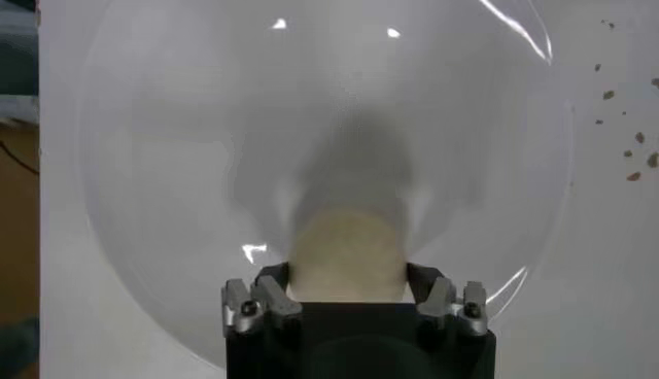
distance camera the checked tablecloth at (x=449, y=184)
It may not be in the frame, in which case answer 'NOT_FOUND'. NOT_FOUND
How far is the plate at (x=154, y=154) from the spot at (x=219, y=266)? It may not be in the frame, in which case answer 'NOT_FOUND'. 8.8 centimetres
